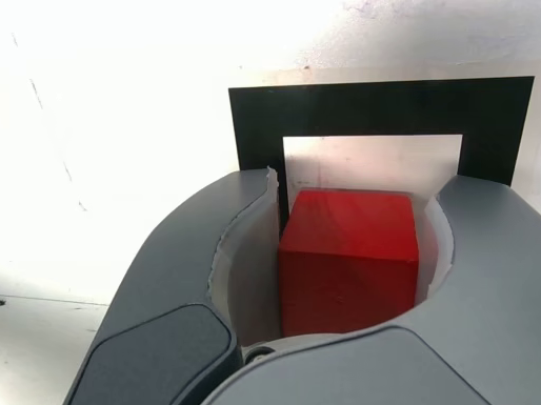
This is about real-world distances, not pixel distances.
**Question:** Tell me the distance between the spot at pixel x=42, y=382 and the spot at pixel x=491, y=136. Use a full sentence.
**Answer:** The 3D distance between the spot at pixel x=42, y=382 and the spot at pixel x=491, y=136 comes to 11.7 in.

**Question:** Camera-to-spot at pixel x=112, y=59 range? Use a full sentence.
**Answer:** The distance between the lens and the spot at pixel x=112, y=59 is 5.9 in.

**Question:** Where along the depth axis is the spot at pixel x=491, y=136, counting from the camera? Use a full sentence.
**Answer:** The camera sees the spot at pixel x=491, y=136 at a depth of 5.3 in.

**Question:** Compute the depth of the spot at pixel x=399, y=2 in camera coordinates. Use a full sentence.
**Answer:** The distance from the camera to the spot at pixel x=399, y=2 comes out to 4.8 in.

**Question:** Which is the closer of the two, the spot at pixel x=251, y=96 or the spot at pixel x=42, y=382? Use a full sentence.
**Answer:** Between the spot at pixel x=251, y=96 and the spot at pixel x=42, y=382, the one closer to the camera is the spot at pixel x=251, y=96.

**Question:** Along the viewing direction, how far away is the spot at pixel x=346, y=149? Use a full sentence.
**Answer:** From the lens, the spot at pixel x=346, y=149 is about 5.8 in away.

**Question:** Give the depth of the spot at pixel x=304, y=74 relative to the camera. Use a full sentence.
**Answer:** The spot at pixel x=304, y=74 sits 5.4 in from the camera.

